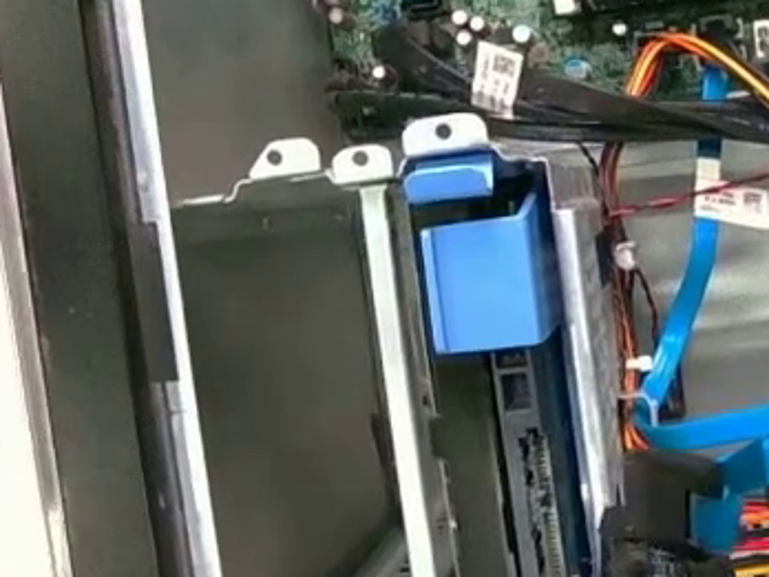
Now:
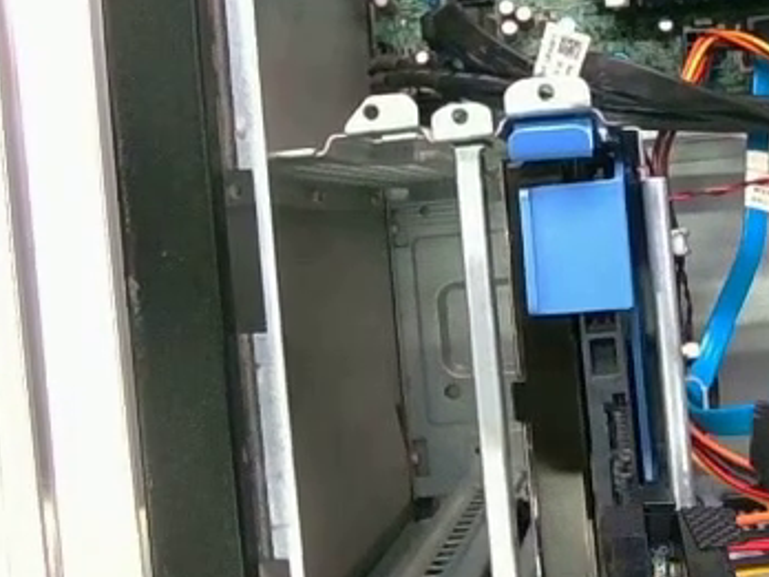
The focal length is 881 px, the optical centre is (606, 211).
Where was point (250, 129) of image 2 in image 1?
[152, 181]
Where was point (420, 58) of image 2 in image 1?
[377, 73]
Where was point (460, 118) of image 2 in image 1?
[361, 160]
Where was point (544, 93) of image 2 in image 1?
[442, 132]
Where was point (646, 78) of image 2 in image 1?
[583, 93]
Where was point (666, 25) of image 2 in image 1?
[619, 29]
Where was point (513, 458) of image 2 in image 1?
[432, 493]
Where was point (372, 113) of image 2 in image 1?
[275, 159]
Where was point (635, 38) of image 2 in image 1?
[593, 42]
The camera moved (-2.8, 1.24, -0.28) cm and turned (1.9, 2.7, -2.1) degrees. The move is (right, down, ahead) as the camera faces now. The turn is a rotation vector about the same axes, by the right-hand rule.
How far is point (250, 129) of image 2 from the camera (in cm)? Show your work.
Same point in image 1: (152, 181)
Lens distortion: small
Without the rotation = (152, 181) rotated by (-1.9, -2.7, 2.1) degrees = (99, 192)
Parallax in x = 99 - 250 = -151 px
Pixels from centre = 99 - 606 = -507 px
Depth = (focal length · move right - pixels from centre · move ahead) / parallax = (881 · (-2.8) - (-507) · (-0.28)) / (-151) = (-2466.8 - 141.96) / (-151) = -2608.76 / (-151) = 17.3 cm
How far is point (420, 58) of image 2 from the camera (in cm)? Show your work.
Same point in image 1: (377, 73)
Lens distortion: small
Without the rotation = (377, 73) rotated by (-1.9, -2.7, 2.1) degrees = (338, 92)
Parallax in x = 338 - 420 = -82 px
Pixels from centre = 338 - 606 = -268 px
Depth = (focal length · move right - pixels from centre · move ahead) / parallax = (881 · (-2.8) - (-268) · (-0.28)) / (-82) = (-2466.8 - 75.04) / (-82) = -2541.84 / (-82) = 31.0 cm
